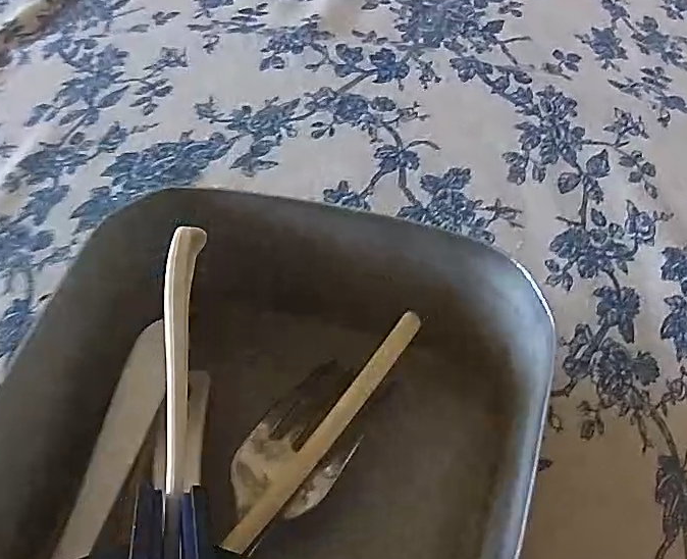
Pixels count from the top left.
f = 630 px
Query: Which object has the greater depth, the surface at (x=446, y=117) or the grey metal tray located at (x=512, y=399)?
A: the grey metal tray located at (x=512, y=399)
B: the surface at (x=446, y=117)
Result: B
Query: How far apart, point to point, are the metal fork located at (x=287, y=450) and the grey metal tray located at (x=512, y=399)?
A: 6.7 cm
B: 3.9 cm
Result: A
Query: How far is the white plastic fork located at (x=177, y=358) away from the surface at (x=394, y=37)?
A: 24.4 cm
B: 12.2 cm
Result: A
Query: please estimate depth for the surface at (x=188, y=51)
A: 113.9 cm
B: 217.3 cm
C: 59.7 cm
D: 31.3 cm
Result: D
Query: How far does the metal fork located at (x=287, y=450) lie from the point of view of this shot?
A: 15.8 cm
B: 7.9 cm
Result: A
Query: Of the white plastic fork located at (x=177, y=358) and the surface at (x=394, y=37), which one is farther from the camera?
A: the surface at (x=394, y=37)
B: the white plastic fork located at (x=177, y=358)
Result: A
